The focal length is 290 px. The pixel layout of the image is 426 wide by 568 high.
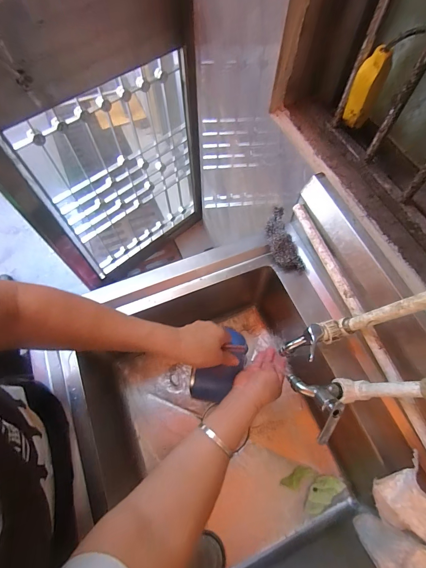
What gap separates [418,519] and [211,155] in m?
1.277

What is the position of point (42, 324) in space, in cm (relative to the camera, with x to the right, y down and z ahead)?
(-19.9, 4.8, 35.1)

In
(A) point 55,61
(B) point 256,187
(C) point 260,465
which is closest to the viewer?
(C) point 260,465

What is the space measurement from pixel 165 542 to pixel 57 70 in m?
0.968

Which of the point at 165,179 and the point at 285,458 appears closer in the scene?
the point at 285,458

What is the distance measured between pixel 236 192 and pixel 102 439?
4.058 ft

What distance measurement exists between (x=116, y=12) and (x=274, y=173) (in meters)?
0.846

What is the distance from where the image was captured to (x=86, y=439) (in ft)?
1.570

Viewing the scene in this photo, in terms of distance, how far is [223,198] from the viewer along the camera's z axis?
4.939 ft

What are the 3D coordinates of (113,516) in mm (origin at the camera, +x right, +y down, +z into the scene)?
(-100, 236, 293)

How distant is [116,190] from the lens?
3.603 feet

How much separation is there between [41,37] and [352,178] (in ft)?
2.457

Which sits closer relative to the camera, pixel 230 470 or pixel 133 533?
pixel 133 533

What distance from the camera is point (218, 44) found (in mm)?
882

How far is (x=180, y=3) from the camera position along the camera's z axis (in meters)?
0.788

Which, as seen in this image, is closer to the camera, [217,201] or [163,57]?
[163,57]

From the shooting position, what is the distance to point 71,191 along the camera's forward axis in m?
0.995

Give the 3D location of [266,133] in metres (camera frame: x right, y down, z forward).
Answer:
(0.216, -0.602, 1.181)

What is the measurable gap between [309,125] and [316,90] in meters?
0.067

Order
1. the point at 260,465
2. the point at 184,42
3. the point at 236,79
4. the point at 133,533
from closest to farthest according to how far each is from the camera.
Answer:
the point at 133,533 < the point at 260,465 < the point at 184,42 < the point at 236,79

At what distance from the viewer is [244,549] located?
0.564 meters

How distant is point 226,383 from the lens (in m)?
0.525

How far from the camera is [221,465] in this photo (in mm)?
362
